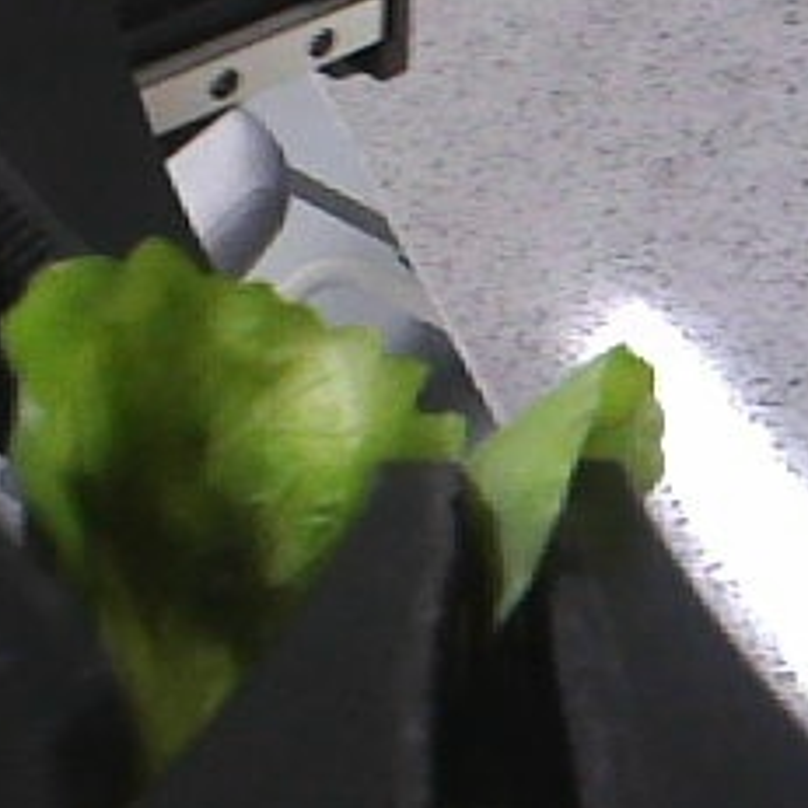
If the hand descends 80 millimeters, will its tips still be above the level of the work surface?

yes

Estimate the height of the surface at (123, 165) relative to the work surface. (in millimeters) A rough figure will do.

It's 190 millimeters up.

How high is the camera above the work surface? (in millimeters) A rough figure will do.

It's 243 millimeters up.

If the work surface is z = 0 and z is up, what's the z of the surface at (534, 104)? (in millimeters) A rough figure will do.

It's 0 millimeters up.

